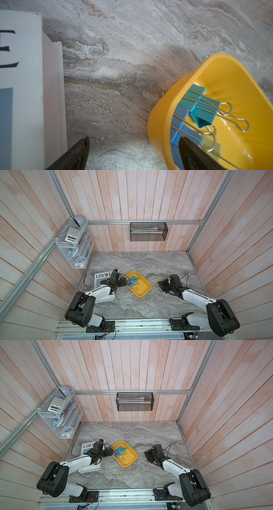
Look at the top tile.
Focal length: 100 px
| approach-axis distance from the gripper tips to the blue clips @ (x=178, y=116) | 38 millimeters |
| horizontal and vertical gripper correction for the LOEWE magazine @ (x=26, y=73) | 89 millimeters left, 61 millimeters up |
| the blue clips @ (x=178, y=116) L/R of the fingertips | Right |
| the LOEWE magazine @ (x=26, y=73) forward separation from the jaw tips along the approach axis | 12 millimeters |
